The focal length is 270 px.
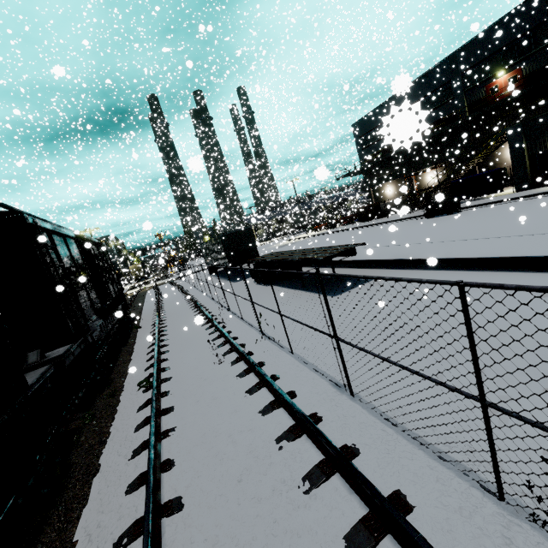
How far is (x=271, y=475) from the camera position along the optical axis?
10.8ft

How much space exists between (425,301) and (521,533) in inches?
250

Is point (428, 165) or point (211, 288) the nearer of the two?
point (211, 288)

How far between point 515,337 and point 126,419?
781 centimetres

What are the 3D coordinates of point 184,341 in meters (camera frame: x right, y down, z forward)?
(-3.11, 2.33, 9.52)

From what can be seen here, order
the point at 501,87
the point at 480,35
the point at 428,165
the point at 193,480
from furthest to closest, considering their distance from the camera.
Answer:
the point at 428,165, the point at 501,87, the point at 480,35, the point at 193,480

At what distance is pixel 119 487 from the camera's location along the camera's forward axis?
3.86 meters

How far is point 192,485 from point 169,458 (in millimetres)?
727

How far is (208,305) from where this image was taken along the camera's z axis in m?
14.2

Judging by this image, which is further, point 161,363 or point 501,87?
point 501,87

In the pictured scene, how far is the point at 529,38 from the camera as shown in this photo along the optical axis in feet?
78.6

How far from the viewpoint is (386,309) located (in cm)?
814

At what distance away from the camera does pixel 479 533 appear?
2.19 m

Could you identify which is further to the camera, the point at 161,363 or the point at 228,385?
the point at 161,363

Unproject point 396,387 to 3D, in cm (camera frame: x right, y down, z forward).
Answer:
(192, 177, 427)

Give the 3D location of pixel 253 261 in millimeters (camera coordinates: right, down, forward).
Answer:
(-1422, -842, 18578)

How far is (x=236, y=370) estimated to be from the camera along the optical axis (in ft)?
20.5

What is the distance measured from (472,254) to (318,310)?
551 cm

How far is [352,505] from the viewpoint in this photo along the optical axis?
2.68 m

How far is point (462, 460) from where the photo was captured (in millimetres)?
2852

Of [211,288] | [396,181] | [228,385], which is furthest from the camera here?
[396,181]

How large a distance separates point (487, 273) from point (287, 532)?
9.15m

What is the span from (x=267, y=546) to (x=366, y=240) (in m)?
21.6
